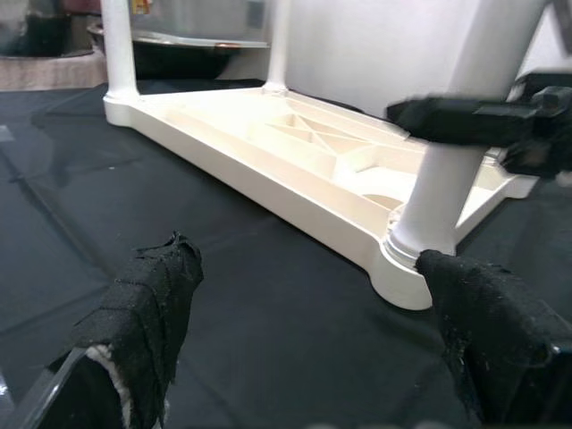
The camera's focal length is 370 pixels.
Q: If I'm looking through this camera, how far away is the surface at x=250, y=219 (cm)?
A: 32 centimetres
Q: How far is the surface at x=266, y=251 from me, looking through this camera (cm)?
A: 28 centimetres
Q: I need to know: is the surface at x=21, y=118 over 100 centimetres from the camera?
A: no
